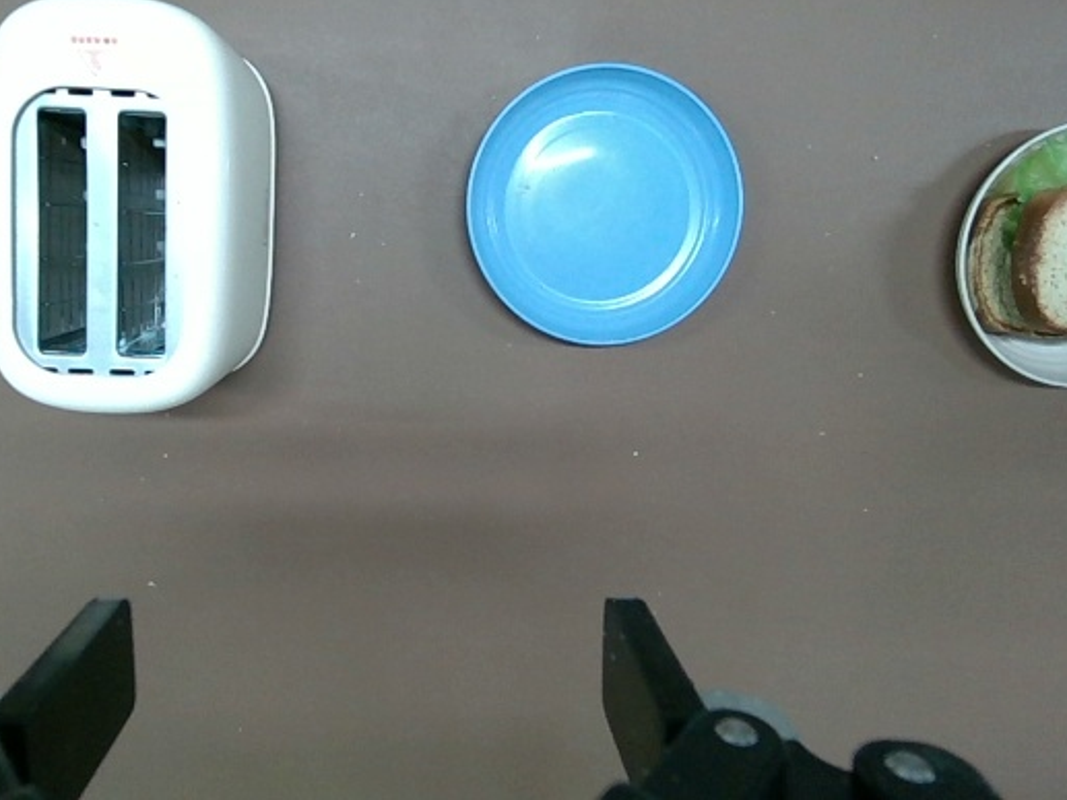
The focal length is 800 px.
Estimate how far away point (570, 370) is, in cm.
60.0
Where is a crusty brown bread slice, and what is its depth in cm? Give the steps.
Position in the image: (1045, 238)
Opposite edges: (1043, 192), (1043, 330)
Size in pixels = 330 - 192 = 138 px
Physical size: about 9.6 cm
Distance from the camera = focal length * physical size / size in pixels = 800 * 9.6 / 138 = 55.7 cm
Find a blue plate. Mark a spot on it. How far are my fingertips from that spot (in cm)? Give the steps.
Where the fingertips would meet: pixel (371, 615), depth: about 16.4 cm
Blue plate: pixel (605, 203), depth: about 58.0 cm
Forward = object depth - fingertip depth = 58.0 - 16.4 = 41.6 cm
Right of the fingertips: about 14.4 cm
Down from the fingertips: about -14.3 cm
Total distance = sqrt(forward^2 + right^2 + down^2) = sqrt(41.6^2 + 14.4^2 + (-14.3)^2) = 46.3 cm
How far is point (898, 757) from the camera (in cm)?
9.6
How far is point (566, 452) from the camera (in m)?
0.606
